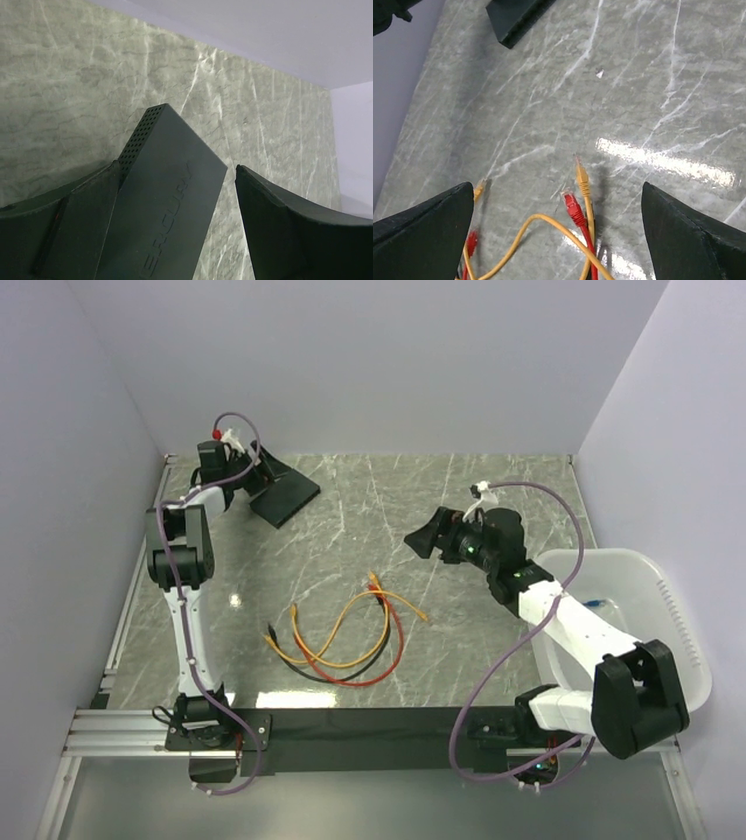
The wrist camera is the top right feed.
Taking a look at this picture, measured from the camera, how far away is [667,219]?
0.11 m

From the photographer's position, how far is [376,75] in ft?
2.26

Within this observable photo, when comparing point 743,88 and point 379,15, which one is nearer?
point 743,88

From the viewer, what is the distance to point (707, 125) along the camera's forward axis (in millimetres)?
280

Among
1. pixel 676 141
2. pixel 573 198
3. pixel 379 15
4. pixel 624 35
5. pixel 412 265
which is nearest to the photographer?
pixel 412 265

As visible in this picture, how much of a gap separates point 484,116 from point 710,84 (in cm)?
34.9

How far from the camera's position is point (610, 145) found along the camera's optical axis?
34.1 centimetres

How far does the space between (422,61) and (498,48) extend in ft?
1.06

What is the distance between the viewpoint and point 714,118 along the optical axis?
27.7cm

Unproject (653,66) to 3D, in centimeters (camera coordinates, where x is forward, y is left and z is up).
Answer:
(33.0, -10.3, 8.0)

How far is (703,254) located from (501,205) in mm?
378

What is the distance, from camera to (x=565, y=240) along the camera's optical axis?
0.35 m

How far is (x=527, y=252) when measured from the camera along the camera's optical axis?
14.95 inches

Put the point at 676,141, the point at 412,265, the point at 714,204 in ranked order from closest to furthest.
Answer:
the point at 412,265 < the point at 714,204 < the point at 676,141

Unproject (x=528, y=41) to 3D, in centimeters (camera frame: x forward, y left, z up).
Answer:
(48.1, 4.9, 15.3)

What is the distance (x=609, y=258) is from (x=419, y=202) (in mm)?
416

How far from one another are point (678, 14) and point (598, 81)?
4.46 inches

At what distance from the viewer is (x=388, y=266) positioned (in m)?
0.08

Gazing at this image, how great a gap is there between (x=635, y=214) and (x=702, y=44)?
0.599ft

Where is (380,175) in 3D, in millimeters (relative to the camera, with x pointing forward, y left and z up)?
(739, 436, -87)

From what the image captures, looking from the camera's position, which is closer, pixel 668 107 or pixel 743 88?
pixel 743 88

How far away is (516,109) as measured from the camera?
1.502ft

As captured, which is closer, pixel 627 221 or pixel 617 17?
pixel 627 221
